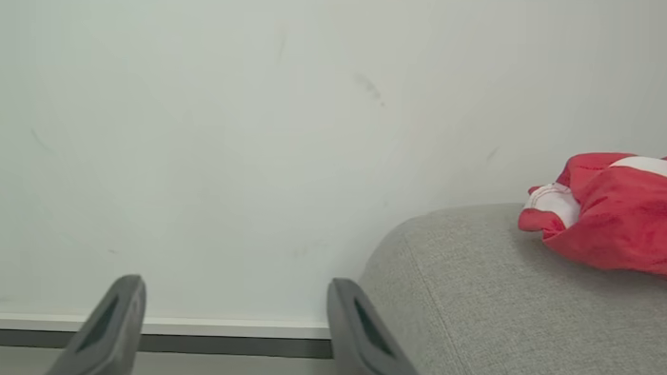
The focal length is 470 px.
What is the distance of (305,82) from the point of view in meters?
0.58

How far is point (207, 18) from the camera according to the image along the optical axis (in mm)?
539

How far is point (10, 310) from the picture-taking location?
658 mm

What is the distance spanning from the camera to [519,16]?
0.58 metres

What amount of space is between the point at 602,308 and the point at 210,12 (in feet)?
1.54

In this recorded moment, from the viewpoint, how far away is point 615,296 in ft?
1.12

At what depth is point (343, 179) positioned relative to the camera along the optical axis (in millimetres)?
629

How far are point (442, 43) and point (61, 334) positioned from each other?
0.70m

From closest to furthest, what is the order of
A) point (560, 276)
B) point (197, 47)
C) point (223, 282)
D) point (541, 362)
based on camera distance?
point (541, 362), point (560, 276), point (197, 47), point (223, 282)

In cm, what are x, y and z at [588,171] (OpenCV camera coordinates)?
(19.1, -1.0, 39.6)

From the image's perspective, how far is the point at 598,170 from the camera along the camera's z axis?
1.284ft

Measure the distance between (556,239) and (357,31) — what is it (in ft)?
1.05

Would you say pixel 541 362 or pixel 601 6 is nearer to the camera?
pixel 541 362

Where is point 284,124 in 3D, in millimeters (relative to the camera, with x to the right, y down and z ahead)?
(-62, -78, 593)

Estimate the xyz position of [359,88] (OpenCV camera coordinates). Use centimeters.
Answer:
(2.7, -11.6, 58.7)

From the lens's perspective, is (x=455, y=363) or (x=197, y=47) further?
(x=197, y=47)

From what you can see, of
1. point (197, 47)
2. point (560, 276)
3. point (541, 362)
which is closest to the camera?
point (541, 362)

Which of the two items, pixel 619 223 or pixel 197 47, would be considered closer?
pixel 619 223

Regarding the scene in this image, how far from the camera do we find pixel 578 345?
0.30 metres

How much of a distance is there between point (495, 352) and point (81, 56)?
0.53 m

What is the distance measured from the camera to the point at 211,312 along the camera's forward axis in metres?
0.70

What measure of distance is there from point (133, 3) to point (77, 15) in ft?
0.23

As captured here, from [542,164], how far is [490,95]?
0.390 feet
